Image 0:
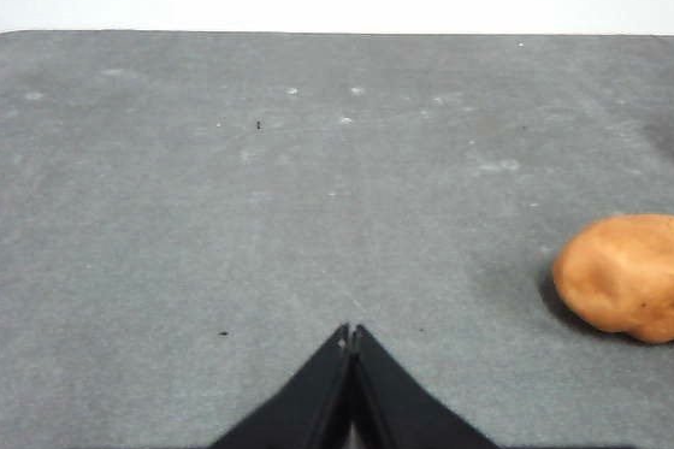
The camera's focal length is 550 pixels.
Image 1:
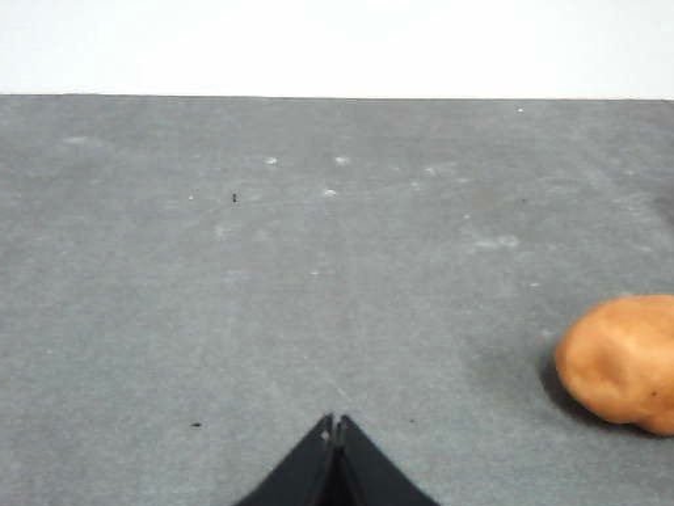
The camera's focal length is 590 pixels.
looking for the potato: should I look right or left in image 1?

right

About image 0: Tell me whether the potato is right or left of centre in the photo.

right

